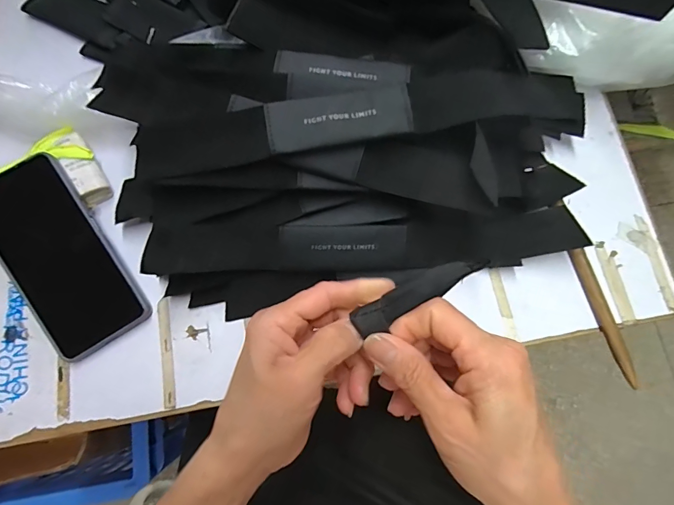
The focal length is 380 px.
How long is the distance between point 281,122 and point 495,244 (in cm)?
21.1

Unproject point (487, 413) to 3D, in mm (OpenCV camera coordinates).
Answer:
(69, 74, 176)

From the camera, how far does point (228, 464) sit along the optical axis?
7.79 inches

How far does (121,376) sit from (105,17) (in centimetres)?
35.9

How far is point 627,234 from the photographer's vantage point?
35.1 cm

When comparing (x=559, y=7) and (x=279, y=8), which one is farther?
(x=559, y=7)

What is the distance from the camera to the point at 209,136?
0.276m

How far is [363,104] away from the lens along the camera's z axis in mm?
275

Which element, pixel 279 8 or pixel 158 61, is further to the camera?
pixel 158 61

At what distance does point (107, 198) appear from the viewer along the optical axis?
1.144 ft

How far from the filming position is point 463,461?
17.8 centimetres

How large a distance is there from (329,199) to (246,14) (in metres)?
0.150

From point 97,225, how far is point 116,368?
12.2cm

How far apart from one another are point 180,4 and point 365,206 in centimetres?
29.0

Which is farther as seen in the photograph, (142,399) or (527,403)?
(142,399)

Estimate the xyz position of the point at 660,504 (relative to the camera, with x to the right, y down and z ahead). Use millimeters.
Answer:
(931, 724, 1092)

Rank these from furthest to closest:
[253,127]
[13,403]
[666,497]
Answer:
[666,497]
[13,403]
[253,127]

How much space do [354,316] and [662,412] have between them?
4.440 ft

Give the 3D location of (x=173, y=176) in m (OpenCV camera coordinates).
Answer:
(-0.120, -0.056, 0.278)

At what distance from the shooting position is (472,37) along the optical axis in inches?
12.47

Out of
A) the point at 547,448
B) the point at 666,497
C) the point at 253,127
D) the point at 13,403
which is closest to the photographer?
the point at 547,448

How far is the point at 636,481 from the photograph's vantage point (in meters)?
1.147

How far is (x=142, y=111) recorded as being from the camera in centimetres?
28.8
